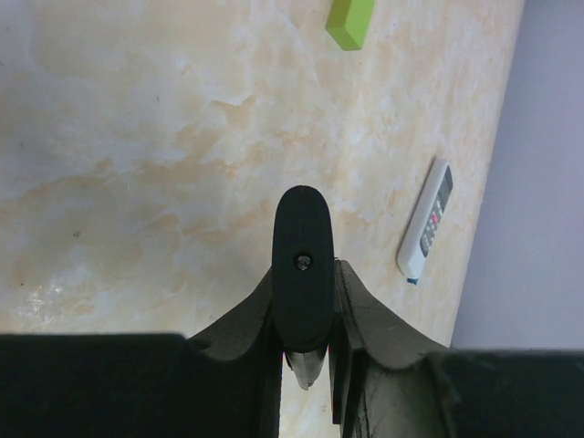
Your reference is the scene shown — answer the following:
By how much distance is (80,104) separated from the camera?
0.135 metres

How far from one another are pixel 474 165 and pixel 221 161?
527 millimetres

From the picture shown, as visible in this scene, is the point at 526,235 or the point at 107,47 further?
the point at 526,235

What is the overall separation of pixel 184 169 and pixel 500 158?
74.1cm

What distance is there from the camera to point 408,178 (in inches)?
15.25

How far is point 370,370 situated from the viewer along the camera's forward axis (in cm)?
7.3

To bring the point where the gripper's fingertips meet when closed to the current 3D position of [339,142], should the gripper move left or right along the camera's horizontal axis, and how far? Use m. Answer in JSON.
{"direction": "right", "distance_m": 0.026}

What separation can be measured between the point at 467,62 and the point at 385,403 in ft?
1.663

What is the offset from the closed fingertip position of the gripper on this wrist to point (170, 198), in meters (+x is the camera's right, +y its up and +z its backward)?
(-0.060, 0.028, -0.022)

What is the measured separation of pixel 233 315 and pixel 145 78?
0.102 m

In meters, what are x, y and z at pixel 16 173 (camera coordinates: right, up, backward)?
(-0.085, 0.014, -0.125)

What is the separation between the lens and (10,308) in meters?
0.131

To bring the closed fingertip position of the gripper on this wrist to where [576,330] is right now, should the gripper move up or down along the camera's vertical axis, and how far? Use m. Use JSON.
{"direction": "down", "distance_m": 0.180}

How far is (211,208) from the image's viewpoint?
0.625 ft

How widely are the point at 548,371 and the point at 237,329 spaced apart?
0.066m

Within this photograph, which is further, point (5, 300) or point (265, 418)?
point (5, 300)

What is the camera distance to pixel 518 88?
0.734 metres

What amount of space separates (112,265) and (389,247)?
28.3cm

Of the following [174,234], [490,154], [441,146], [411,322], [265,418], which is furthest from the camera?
[490,154]

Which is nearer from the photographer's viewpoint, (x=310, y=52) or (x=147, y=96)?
(x=147, y=96)

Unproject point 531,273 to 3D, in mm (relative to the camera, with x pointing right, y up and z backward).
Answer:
(450, -102, -714)

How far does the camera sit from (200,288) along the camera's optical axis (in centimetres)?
19.6

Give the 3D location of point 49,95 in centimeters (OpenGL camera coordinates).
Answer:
(-7.6, 3.9, -12.7)

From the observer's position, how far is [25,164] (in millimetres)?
126

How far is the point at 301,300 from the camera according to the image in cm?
8.7

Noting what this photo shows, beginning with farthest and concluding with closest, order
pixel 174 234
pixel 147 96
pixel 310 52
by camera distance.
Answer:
pixel 310 52
pixel 174 234
pixel 147 96

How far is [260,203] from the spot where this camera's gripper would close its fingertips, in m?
0.079
